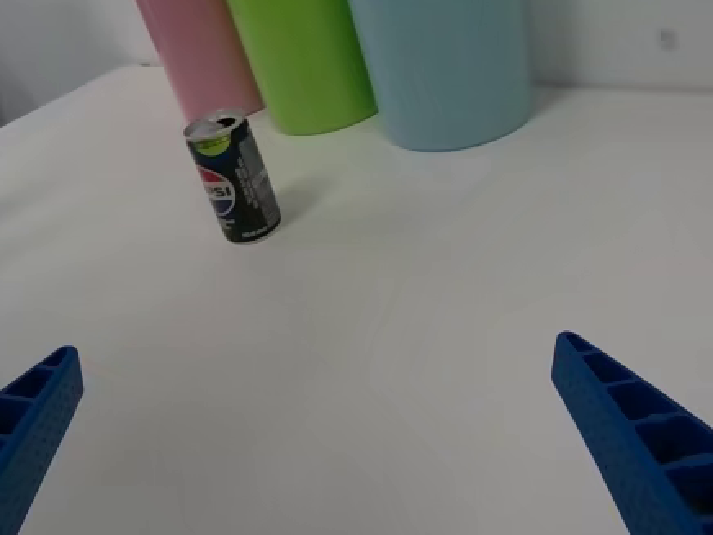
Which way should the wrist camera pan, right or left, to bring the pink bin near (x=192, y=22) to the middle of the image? Left
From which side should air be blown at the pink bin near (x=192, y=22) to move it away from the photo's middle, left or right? Right
